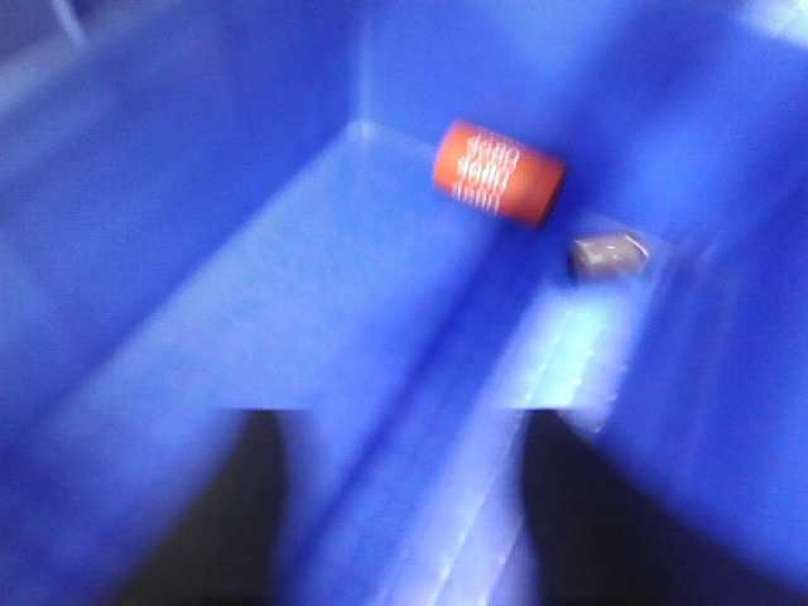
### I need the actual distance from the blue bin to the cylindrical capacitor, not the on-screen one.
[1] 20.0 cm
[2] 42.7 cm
1

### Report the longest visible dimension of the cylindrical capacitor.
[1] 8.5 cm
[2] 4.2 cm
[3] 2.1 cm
1

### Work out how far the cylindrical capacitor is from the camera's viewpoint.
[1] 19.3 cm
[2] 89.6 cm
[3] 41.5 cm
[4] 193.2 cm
3

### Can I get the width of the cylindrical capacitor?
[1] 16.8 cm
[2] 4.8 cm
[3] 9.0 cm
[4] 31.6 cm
2

